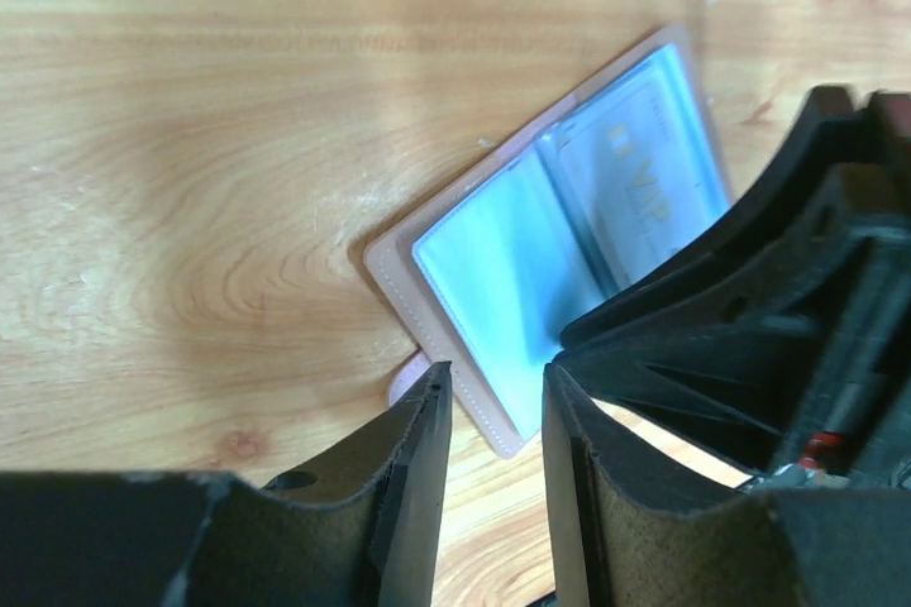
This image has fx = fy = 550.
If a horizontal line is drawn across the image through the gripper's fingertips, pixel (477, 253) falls above it.
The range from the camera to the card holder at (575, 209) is 204mm.
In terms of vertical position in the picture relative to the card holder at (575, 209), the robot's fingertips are further down.
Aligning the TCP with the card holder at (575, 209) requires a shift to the right.
